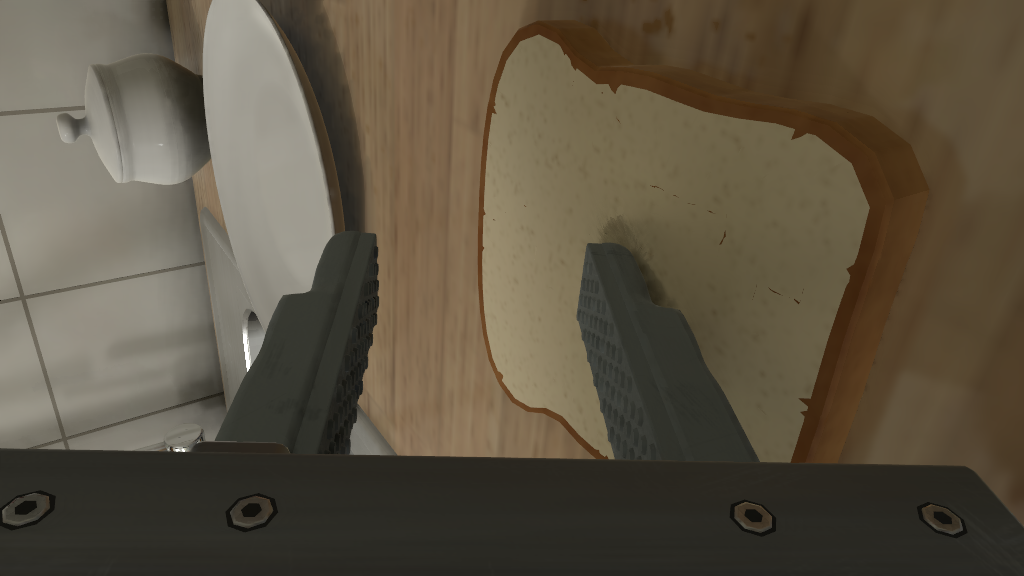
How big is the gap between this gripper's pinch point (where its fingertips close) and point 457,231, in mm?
85

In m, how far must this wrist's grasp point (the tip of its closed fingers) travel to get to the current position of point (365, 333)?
0.04

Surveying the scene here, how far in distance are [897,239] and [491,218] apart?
112 mm

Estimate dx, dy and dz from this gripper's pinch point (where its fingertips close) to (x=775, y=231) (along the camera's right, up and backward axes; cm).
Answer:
(5.4, 0.7, 3.9)

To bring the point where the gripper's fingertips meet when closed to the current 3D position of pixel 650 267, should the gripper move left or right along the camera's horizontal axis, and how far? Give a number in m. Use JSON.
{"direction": "right", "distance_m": 0.038}

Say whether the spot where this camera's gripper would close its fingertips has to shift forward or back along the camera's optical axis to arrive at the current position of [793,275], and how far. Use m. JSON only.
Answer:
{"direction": "back", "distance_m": 0.040}

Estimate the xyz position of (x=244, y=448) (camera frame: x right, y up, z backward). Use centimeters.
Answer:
(-3.4, -2.0, -8.8)

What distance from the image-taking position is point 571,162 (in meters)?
0.17

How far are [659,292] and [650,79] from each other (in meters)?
0.04

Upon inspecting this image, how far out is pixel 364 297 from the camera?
139mm

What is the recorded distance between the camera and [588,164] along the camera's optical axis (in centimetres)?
16.2

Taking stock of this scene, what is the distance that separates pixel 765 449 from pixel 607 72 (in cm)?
8.4

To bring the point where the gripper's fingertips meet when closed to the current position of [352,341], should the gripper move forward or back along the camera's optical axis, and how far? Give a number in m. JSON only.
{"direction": "back", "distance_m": 0.040}

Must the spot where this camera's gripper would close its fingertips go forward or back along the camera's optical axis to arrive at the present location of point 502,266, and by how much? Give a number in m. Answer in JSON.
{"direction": "forward", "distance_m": 0.038}

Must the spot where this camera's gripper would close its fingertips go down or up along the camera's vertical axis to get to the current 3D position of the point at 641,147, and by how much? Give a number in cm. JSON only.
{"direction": "up", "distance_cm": 2.7}

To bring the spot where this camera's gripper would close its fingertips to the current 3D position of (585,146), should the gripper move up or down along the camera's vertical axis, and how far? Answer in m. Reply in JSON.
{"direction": "up", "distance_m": 0.030}

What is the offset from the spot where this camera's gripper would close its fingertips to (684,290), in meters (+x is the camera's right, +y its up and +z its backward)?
(0.043, -0.004, 0.018)

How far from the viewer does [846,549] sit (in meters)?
0.07

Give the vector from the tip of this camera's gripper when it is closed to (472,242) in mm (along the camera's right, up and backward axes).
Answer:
(-6, 13, -75)

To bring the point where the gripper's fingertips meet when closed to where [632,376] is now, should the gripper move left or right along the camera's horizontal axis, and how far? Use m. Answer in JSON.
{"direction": "right", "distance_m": 0.027}
